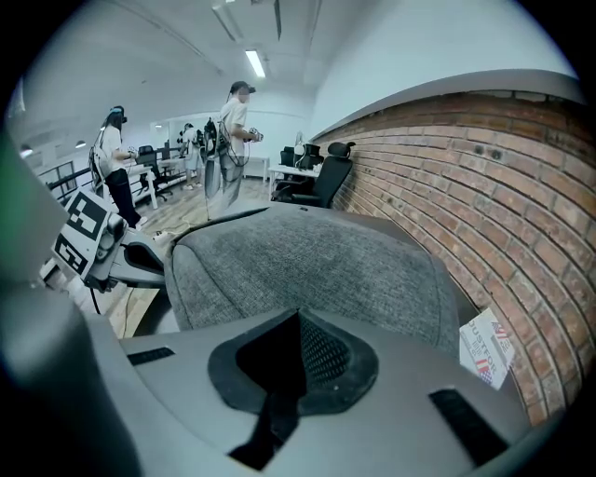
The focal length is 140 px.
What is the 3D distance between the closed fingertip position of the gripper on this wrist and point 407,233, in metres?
0.708

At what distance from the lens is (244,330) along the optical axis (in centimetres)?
7.0

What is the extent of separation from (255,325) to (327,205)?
122.7cm

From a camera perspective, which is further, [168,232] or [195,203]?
[195,203]

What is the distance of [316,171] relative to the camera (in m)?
1.926

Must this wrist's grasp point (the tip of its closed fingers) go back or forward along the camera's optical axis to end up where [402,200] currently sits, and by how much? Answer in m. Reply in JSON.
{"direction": "forward", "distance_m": 0.508}

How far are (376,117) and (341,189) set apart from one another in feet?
2.537

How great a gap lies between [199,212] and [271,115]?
332.5 centimetres

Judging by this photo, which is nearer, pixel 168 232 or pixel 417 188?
pixel 417 188

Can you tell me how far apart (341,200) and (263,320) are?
149.8 centimetres

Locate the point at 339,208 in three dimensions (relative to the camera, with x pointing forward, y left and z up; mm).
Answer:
(1451, -433, 334)

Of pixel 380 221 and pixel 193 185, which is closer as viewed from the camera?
pixel 380 221

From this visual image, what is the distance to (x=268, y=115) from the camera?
3101 mm

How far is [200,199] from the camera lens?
93.21 inches

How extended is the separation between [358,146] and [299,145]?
0.879 metres

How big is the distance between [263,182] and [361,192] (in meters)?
3.571

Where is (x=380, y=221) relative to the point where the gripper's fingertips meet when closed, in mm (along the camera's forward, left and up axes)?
(529, -409, 143)

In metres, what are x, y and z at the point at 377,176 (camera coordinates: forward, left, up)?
(0.833, -0.532, 0.426)

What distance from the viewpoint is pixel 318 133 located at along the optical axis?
7.221 ft

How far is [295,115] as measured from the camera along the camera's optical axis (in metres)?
3.144

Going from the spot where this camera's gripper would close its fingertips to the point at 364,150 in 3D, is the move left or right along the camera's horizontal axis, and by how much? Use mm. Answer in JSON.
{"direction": "right", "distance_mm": 548}

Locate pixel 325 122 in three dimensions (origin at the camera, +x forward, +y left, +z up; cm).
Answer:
(177.2, -40.7, 179.3)

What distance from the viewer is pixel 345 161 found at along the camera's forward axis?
1.095 meters

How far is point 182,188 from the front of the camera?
2.807 metres

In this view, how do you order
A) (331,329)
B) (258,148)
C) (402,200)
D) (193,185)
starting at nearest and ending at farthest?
1. (331,329)
2. (402,200)
3. (193,185)
4. (258,148)

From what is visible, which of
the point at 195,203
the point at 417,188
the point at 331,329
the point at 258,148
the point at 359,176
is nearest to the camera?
the point at 331,329

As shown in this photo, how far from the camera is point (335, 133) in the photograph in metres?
1.694
